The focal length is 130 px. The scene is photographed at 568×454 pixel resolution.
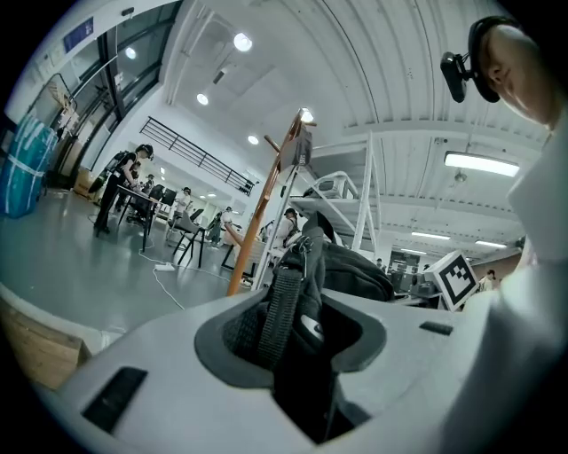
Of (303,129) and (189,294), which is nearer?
(303,129)

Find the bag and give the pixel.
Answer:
[355, 270]

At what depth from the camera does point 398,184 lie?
220.9 cm

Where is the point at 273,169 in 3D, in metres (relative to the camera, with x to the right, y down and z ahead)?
(-0.045, -0.206, 0.476)

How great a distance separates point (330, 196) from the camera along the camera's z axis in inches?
32.21

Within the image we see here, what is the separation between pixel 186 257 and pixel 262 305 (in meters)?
2.632

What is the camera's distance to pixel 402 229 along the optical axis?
146.86 inches

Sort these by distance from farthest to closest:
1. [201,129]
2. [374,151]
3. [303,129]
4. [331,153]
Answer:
[201,129] > [374,151] > [331,153] > [303,129]

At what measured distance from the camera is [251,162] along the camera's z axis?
626.6 centimetres

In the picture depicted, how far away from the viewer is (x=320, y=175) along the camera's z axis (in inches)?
50.95

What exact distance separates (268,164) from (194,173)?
3.401 meters

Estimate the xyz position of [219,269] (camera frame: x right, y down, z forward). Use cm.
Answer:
(-119.7, 80.5, 221.8)

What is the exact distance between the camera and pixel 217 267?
228.4 centimetres

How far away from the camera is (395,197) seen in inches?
101.73

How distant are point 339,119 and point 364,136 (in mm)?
418

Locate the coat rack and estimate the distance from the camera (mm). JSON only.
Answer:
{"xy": [254, 223], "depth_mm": 439}

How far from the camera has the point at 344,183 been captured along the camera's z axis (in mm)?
813

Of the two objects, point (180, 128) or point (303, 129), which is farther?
point (180, 128)

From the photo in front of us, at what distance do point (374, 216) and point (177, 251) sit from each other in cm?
333.6
